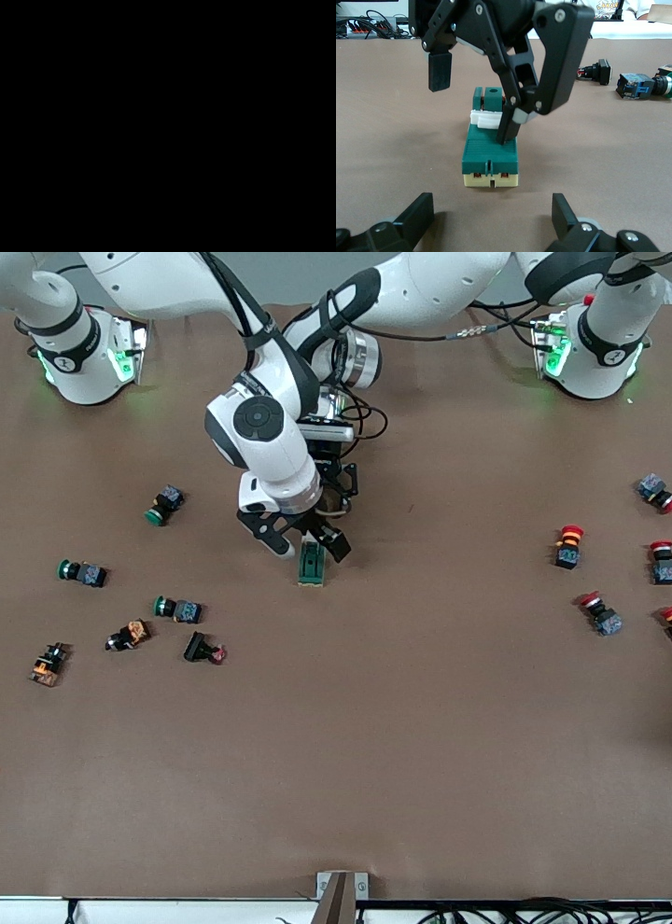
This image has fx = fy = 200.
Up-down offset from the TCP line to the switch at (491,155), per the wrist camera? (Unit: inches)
up: 1.6
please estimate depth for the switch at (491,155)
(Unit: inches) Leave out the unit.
6.2
